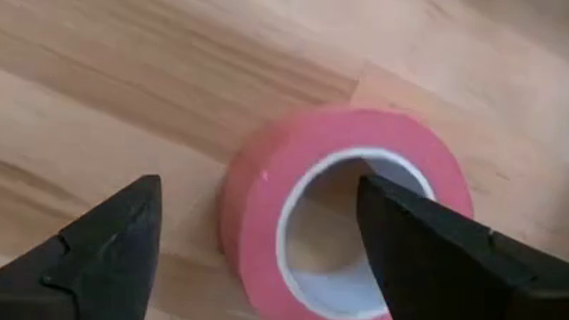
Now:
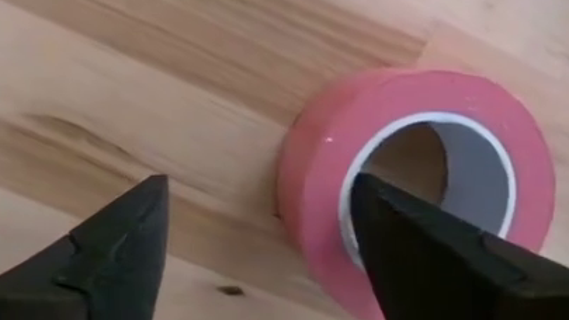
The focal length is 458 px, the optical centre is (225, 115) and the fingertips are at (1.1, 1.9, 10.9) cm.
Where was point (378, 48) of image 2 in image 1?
[312, 88]
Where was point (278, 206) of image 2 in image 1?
[221, 241]
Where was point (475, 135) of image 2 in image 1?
[401, 169]
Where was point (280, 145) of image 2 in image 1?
[220, 182]
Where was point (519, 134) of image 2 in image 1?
[439, 167]
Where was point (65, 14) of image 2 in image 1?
[4, 57]
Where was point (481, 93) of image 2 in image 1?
[406, 130]
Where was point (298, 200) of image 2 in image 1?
[238, 235]
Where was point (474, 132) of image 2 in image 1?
[400, 166]
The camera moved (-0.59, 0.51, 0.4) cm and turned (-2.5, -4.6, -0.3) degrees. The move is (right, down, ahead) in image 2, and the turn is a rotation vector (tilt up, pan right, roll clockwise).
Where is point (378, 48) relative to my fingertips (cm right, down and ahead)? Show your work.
Match in image 1: (312, 88)
Lens distortion: small
Corrected for the turn = (312, 88) rotated by (2.5, 4.6, 0.3) degrees = (351, 68)
Shift in x = 351 - 378 = -27 px
Pixels from centre = 351 - 225 = 126 px
Depth = (focal length * move right - pixels from centre * move ahead) / shift = (458 * (-0.59) - 126 * 0.4) / (-27) = (-270.22 - 50.4) / (-27) = -320.62 / (-27) = 11.9 cm
Right of the camera = (x - centre x) * depth / focal length = (378 - 225) * 11.9 / 458 = 4.0 cm
Down from the camera = (y - centre y) * depth / focal length = (48 - 115) * 11.9 / 458 = -1.7 cm
Offset = (right, down, depth) - fingertips = (4.0, -1.7, 11.9) - (1.1, 1.9, 10.9) = (2.9, -3.6, 1.0) cm
Would the fingertips close on that exact spot? no
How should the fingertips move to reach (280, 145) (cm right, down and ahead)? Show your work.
Match in image 1: (220, 182)
Lens distortion: small
Corrected for the turn = (220, 182) rotated by (2.5, 4.6, 0.3) degrees = (256, 162)
Shift in x = 256 - 280 = -24 px
Pixels from centre = 256 - 225 = 31 px
Depth = (focal length * move right - pixels from centre * move ahead) / shift = (458 * (-0.59) - 31 * 0.4) / (-24) = (-270.22 - 12.4) / (-24) = -282.62 / (-24) = 11.8 cm
Right of the camera = (x - centre x) * depth / focal length = (280 - 225) * 11.8 / 458 = 1.4 cm
Down from the camera = (y - centre y) * depth / focal length = (145 - 115) * 11.8 / 458 = 0.8 cm
Offset = (right, down, depth) - fingertips = (1.4, 0.8, 11.8) - (1.1, 1.9, 10.9) = (0.3, -1.1, 0.9) cm
Would the fingertips close on that exact spot? maybe
